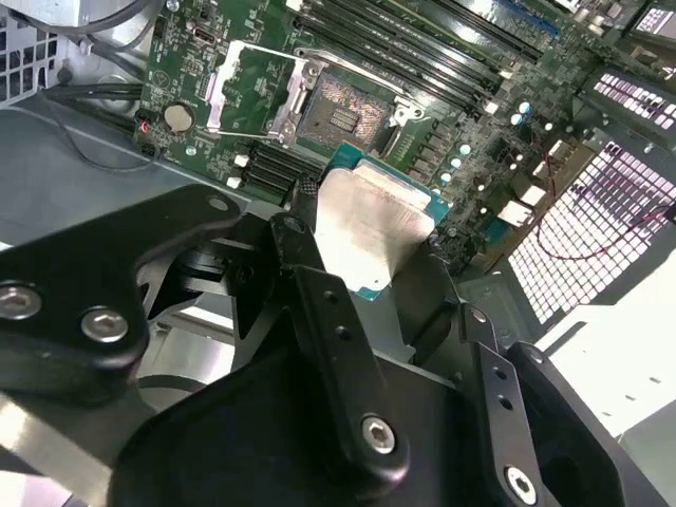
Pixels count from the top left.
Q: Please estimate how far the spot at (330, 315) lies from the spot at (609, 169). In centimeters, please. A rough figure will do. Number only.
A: 27
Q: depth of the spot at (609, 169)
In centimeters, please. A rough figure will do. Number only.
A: 27
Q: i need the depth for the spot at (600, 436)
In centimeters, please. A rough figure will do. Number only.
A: 9
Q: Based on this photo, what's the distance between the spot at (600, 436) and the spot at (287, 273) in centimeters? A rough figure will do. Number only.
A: 8
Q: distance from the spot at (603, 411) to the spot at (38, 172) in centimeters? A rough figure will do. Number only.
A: 63
